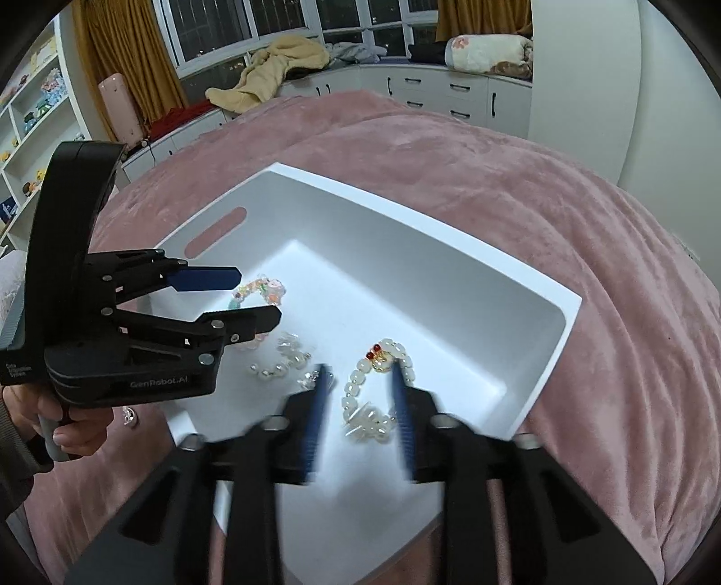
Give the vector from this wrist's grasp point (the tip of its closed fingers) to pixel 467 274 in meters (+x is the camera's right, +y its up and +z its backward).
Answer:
(0.057, 0.050, -0.013)

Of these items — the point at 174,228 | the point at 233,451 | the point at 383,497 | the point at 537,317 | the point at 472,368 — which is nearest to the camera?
the point at 233,451

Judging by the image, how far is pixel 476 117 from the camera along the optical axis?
1167mm

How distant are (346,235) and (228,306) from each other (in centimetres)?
15.7

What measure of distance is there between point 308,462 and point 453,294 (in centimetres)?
12.9

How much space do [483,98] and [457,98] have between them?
17.6cm

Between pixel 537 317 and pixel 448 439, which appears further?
pixel 537 317

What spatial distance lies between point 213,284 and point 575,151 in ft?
3.518

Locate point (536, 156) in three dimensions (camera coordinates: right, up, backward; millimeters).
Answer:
(291, 237, -345)

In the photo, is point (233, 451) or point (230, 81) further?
point (230, 81)

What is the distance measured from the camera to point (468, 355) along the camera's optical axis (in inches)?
7.52

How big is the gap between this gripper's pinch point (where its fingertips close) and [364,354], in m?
0.089

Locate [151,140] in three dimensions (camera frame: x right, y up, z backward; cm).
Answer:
(-129.6, 98.3, -111.8)

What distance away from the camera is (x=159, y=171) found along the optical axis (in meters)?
0.751

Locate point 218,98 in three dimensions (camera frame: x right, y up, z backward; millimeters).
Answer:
(-860, 1212, -1169)

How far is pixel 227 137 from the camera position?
51.2 centimetres

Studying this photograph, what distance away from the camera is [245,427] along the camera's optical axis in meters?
0.193

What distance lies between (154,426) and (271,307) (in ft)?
0.645

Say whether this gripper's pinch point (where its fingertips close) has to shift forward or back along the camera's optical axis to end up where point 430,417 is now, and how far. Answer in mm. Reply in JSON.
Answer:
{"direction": "back", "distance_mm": 49}

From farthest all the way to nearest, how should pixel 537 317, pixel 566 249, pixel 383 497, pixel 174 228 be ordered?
pixel 174 228, pixel 566 249, pixel 383 497, pixel 537 317

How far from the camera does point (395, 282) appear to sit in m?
0.205

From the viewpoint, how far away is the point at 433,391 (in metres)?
0.189

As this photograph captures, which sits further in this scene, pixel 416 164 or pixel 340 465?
pixel 416 164

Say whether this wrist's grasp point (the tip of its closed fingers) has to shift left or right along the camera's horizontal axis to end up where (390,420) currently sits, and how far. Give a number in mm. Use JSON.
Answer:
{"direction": "right", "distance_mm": 20}

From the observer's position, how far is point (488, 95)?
1002 millimetres

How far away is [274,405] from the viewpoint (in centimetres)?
20.3

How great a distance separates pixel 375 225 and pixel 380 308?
85 millimetres
